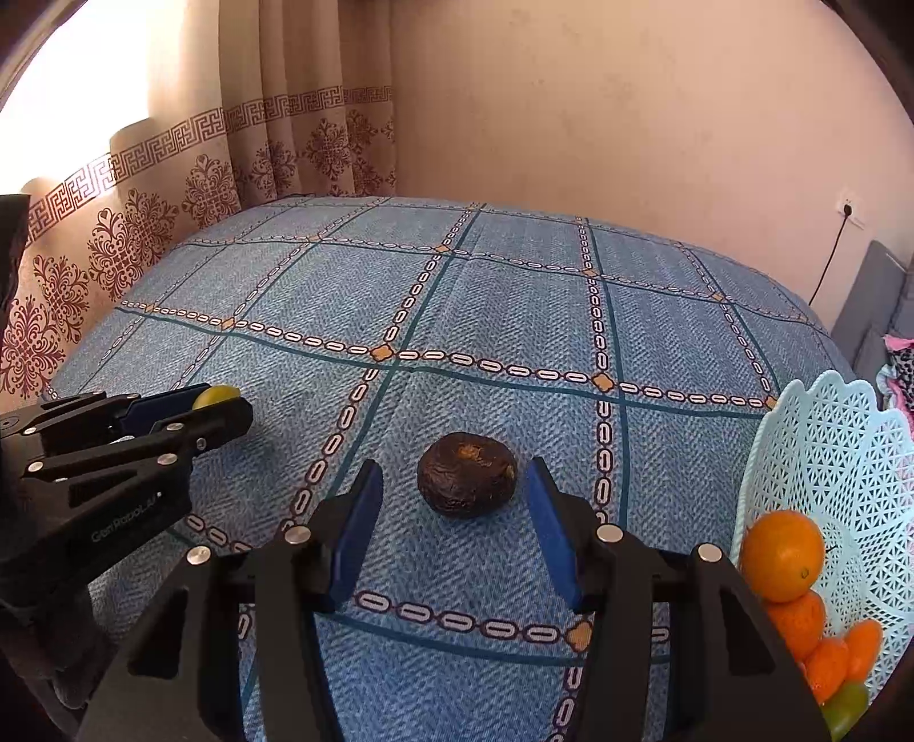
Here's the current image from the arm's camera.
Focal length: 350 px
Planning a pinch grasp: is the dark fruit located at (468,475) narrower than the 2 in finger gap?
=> yes
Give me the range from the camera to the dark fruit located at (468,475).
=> around 4.9 in
